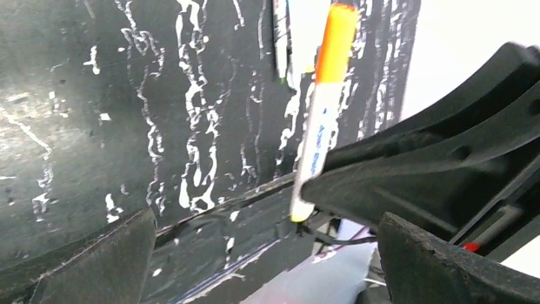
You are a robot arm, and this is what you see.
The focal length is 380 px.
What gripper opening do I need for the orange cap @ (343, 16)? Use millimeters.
12 millimeters
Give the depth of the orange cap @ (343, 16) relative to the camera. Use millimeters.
144 millimeters
